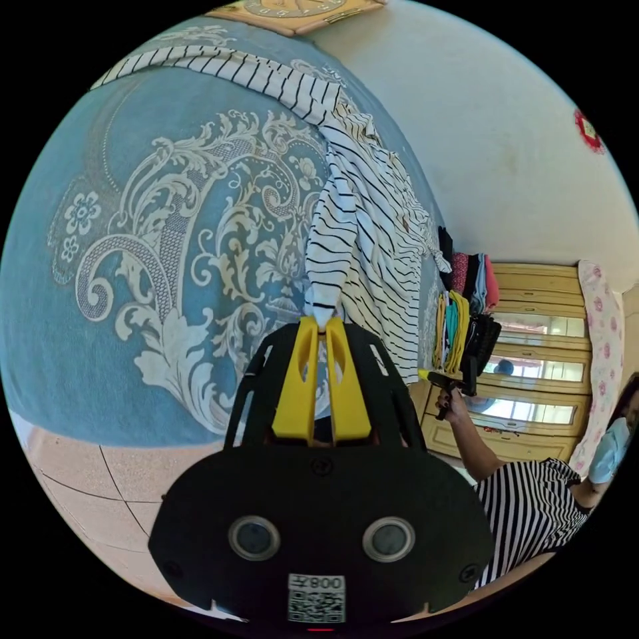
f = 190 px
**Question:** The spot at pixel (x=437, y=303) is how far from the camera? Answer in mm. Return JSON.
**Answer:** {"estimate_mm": 883}

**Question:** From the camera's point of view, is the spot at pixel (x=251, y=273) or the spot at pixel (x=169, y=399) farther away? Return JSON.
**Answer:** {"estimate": "spot at pixel (x=251, y=273)"}

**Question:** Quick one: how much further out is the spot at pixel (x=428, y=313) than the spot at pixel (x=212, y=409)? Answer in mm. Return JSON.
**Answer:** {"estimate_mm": 578}

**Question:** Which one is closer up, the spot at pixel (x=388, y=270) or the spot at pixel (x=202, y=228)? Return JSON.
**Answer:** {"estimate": "spot at pixel (x=202, y=228)"}

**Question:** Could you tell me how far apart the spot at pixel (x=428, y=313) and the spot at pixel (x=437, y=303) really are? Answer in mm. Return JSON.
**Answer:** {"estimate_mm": 219}

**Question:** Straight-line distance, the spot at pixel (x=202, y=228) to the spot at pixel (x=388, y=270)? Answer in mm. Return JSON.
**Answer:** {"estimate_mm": 342}

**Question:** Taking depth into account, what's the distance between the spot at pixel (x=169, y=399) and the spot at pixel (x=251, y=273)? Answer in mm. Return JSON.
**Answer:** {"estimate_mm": 152}

